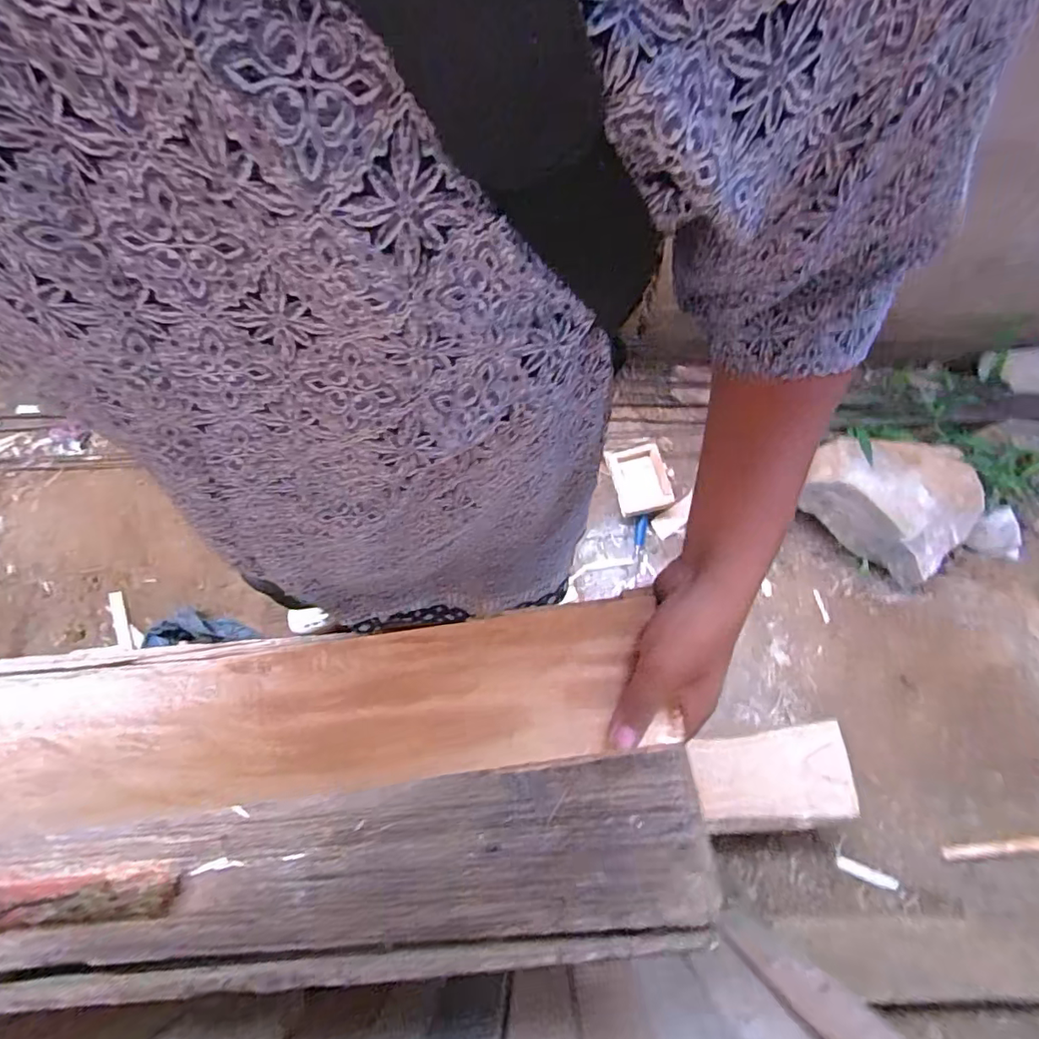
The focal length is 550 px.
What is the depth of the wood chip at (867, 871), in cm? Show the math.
Edge pixels: (835, 861), (901, 888)
True span ≈ 14.7 cm
Apparent span = √((901 − 835)² + (888 − 861)²) = 71 px
Depth = focal length × true span ÷ apparent span = 550 × 14.7 ÷ 71 = 113.9 cm
